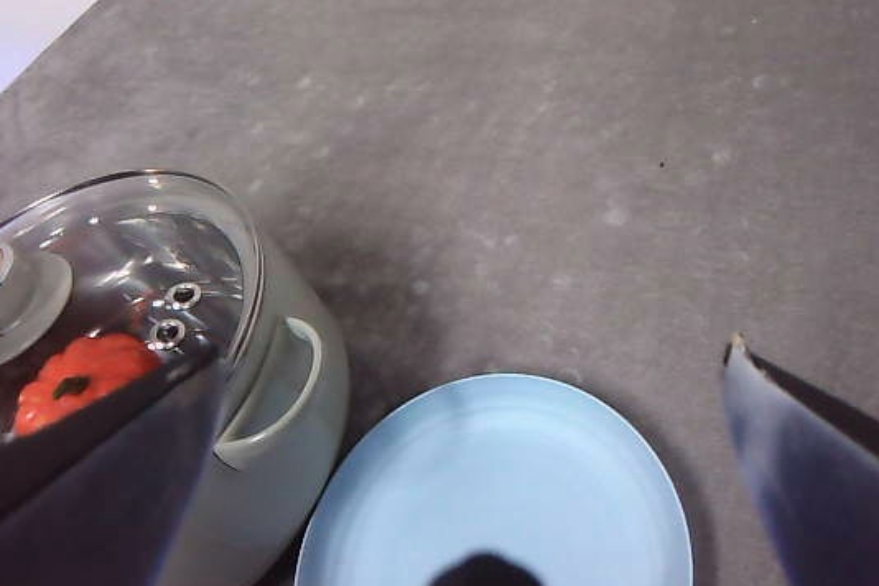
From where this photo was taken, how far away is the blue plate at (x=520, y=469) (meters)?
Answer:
roughly 0.416 m
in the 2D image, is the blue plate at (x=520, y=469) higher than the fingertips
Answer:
no
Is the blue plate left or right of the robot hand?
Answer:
right
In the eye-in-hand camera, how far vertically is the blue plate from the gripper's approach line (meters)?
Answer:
down 0.209 m
